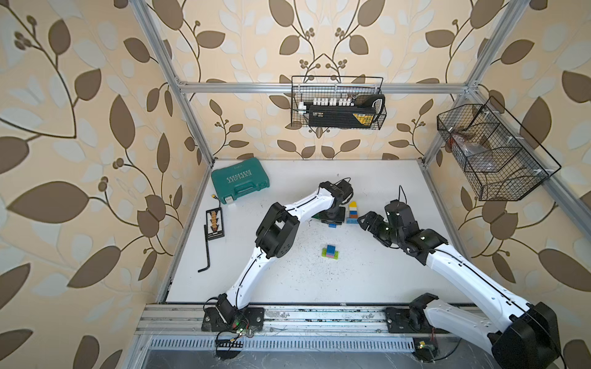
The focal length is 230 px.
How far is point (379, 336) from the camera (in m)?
0.730
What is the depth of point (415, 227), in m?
0.617
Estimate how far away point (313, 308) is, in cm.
78.1
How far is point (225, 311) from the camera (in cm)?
65.1
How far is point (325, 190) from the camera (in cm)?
73.0
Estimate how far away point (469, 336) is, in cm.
51.7
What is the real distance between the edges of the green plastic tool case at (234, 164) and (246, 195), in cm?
18.0
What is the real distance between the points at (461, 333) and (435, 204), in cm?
62.5
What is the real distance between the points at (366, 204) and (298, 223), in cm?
56.9
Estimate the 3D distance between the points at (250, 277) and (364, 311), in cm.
42.7
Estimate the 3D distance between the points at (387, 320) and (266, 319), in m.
0.401
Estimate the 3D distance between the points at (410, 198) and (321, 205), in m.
0.585
